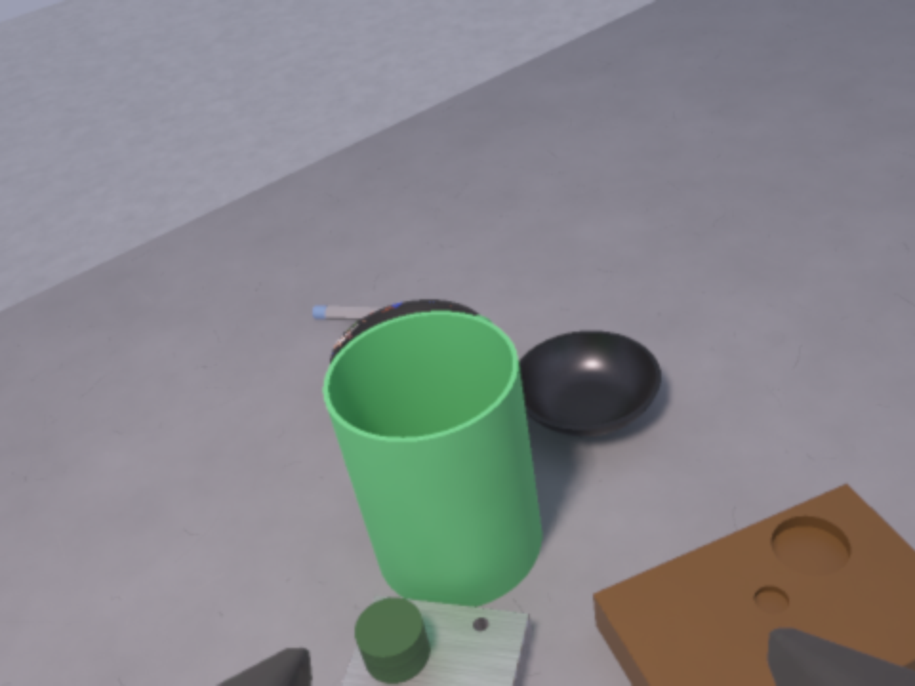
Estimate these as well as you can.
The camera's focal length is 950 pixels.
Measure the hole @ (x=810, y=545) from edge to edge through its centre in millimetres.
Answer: approx. 35 mm
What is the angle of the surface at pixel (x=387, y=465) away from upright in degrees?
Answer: approx. 0°
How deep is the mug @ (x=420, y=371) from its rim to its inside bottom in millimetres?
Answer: approx. 114 mm
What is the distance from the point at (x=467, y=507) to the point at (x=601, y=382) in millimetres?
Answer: approx. 182 mm
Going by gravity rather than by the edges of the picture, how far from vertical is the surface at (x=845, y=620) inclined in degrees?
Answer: approx. 90°
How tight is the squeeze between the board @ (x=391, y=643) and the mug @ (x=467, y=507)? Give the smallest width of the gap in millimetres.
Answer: approx. 5 mm
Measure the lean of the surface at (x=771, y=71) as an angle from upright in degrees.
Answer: approx. 90°
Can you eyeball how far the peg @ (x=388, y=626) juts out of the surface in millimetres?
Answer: approx. 22 mm
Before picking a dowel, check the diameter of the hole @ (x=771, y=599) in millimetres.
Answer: approx. 15 mm
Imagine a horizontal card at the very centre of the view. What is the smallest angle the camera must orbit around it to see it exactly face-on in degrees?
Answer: approx. 52°
